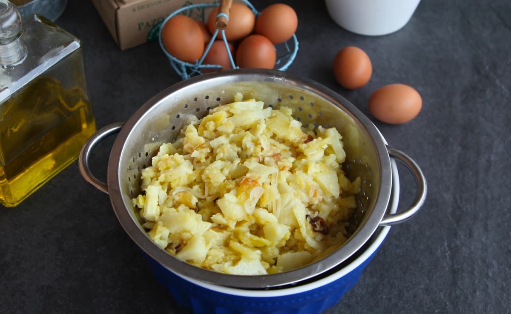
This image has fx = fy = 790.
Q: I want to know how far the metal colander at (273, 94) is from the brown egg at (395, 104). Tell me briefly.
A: Just about 15.7cm.
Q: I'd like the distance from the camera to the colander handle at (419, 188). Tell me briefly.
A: Depth: 64.3cm.
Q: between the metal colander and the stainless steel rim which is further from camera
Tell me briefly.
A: The metal colander.
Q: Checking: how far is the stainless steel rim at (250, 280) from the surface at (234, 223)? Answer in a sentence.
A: I get 8.1cm.
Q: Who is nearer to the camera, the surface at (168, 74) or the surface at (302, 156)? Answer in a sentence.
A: That's the surface at (302, 156).
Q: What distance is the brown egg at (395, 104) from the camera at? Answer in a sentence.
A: Its depth is about 82.0cm.
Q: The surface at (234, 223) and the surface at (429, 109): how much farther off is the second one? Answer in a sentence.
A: The surface at (429, 109) is 23.3cm farther back.
